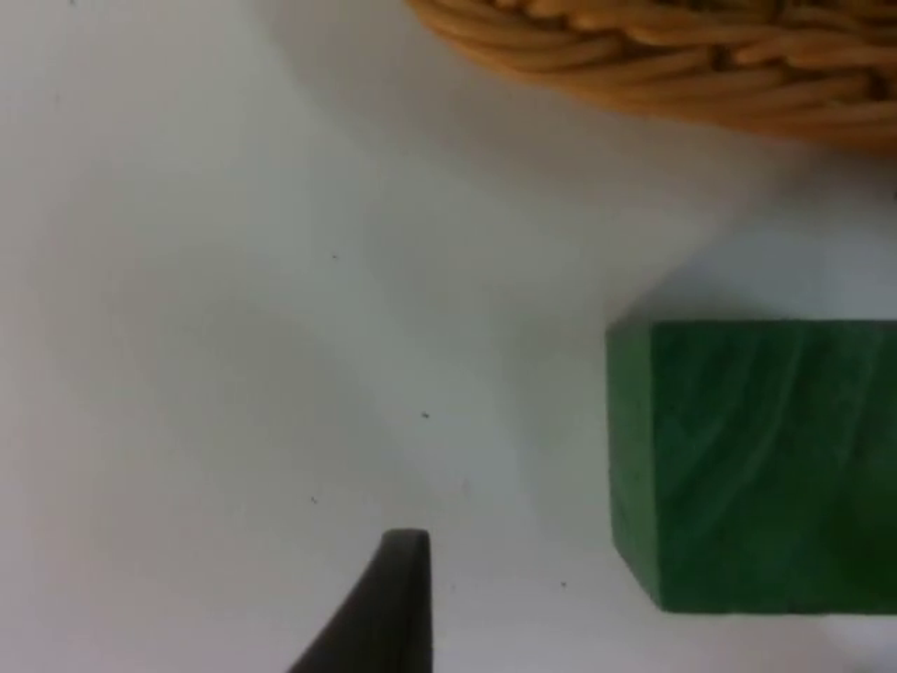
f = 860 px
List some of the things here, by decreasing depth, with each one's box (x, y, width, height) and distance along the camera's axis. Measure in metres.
1. green wooden block: [607, 321, 290, 293]; 0.144 m
2. brown wicker basket: [408, 0, 489, 151]; 0.129 m

